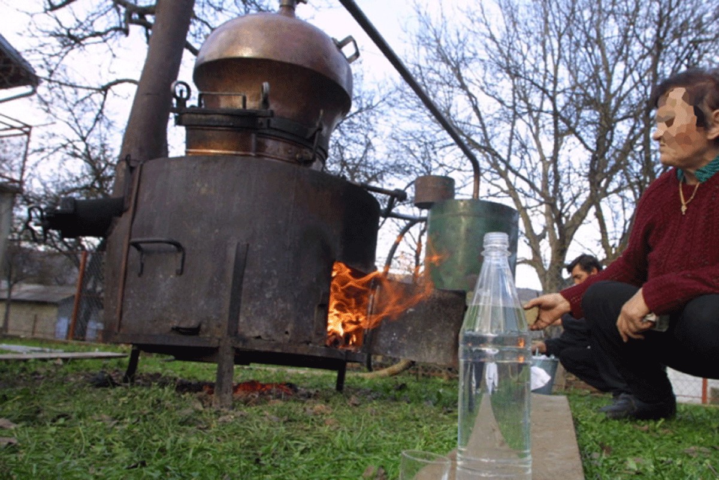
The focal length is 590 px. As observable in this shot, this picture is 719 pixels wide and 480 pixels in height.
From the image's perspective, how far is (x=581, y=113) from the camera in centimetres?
1263

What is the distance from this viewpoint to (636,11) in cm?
1120

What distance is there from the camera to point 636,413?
3457 mm

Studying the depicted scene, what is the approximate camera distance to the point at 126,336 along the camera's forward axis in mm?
3604

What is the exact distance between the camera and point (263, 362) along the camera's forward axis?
4188 millimetres

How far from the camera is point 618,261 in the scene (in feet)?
10.7

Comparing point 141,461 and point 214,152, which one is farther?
point 214,152

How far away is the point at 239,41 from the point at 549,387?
3877 mm

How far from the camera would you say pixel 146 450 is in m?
2.19

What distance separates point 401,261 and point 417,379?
1.73 meters

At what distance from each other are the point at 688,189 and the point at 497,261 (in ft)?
4.76

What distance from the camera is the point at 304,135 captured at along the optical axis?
13.8 ft

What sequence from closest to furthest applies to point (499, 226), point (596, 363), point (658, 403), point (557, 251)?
point (658, 403) → point (596, 363) → point (499, 226) → point (557, 251)

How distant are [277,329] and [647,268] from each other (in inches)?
82.6

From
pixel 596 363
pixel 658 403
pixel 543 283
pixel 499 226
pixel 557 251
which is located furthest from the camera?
pixel 557 251

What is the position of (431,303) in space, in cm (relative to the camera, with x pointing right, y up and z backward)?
(48, -43, -402)

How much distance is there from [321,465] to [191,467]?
46 cm

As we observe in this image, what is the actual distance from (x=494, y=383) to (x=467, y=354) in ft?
0.64

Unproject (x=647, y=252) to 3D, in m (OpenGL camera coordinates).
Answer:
(1.52, -0.07, -3.13)

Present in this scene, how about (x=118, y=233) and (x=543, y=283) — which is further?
(x=543, y=283)

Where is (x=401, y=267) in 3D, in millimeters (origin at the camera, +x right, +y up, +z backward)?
(389, -255, -5559)

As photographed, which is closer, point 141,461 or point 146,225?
point 141,461

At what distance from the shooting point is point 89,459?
202 centimetres
